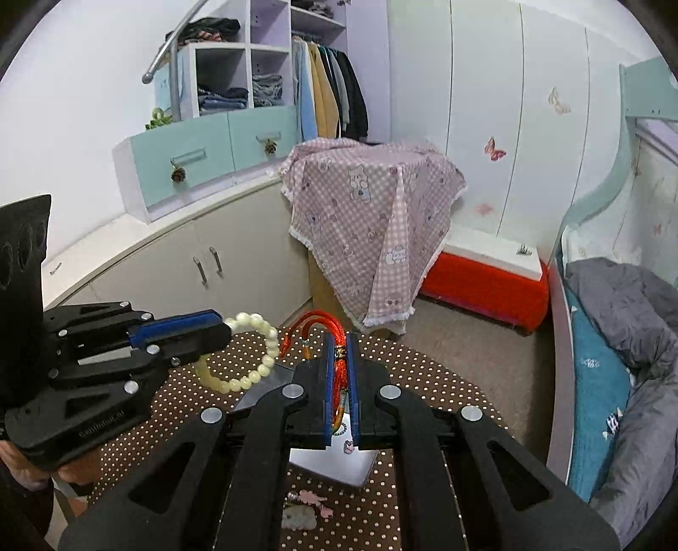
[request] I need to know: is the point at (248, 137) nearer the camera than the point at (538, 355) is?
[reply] Yes.
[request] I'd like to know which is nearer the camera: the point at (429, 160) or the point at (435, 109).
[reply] The point at (429, 160).
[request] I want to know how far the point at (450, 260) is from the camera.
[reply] About 47.9 inches.
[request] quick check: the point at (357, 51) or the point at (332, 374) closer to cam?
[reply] The point at (332, 374).
